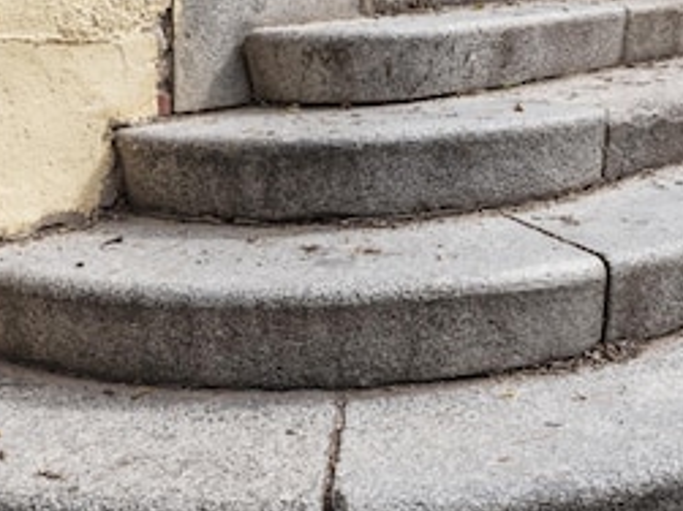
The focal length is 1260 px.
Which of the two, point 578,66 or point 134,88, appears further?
point 578,66

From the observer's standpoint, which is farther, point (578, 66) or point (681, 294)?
point (578, 66)

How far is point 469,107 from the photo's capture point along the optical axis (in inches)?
136

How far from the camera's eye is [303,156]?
3.08 meters

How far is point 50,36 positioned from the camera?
10.5ft

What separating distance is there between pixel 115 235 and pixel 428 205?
77cm

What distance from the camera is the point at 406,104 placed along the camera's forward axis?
11.6 ft

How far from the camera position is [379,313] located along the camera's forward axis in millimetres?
2626

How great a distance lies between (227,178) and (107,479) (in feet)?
3.36

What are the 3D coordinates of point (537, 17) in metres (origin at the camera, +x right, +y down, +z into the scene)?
(0.62, -0.76, 3.93)

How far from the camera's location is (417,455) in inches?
92.8

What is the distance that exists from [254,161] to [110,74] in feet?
1.67

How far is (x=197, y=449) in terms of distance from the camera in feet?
8.02

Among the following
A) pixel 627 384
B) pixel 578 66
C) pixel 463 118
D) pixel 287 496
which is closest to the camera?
pixel 287 496

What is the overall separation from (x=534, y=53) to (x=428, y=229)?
1091 mm

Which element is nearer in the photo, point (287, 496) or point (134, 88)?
point (287, 496)

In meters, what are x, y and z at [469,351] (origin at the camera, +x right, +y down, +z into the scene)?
(0.27, 0.20, 2.67)

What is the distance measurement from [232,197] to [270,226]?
0.13 m

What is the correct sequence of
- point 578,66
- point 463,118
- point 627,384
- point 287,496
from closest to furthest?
point 287,496, point 627,384, point 463,118, point 578,66

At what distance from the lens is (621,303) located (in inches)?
109

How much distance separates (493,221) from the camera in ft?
10.0

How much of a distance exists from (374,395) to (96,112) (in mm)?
1176

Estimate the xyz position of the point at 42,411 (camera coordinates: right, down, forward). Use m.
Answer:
(-0.61, 0.32, 2.67)
